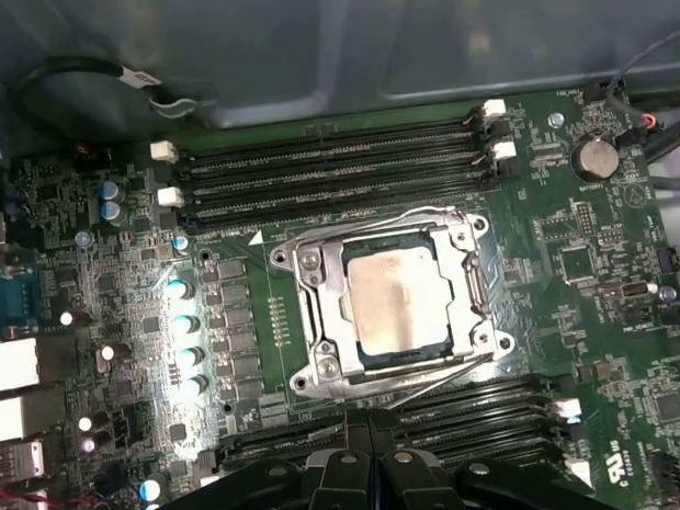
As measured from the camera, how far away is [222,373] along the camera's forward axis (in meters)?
0.183

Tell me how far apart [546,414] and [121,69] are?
0.216 metres

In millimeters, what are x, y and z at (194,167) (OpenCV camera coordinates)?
(-64, -39, 193)

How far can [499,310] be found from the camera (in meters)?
0.200

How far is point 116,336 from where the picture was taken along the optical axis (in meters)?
0.182

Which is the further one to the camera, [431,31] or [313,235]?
[313,235]

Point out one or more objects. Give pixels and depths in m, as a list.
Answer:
- cpu cover [327, 313]: 0.187 m

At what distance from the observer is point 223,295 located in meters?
0.182

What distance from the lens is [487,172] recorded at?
0.648 feet

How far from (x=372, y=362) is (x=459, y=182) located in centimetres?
9.2

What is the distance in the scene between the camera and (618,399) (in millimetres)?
199

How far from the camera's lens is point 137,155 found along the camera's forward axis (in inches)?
7.70

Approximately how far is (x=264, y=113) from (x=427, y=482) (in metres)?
0.164

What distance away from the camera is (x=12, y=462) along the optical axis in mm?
157

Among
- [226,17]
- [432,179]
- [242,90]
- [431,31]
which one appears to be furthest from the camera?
[432,179]

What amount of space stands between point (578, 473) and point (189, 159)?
20.9 cm

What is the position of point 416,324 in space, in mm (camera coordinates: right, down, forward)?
(33, 30, 188)

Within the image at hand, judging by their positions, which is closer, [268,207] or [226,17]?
[226,17]
